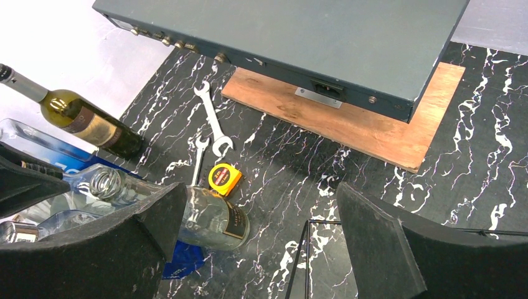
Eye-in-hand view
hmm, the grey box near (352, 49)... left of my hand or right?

Right

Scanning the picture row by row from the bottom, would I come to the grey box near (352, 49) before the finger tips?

No

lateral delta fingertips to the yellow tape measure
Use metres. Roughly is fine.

Left by 0.07 m

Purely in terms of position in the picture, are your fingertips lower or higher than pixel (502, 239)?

Higher

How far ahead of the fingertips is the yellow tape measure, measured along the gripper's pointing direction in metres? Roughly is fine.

0.23 m

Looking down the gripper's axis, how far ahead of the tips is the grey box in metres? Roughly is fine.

0.12 m

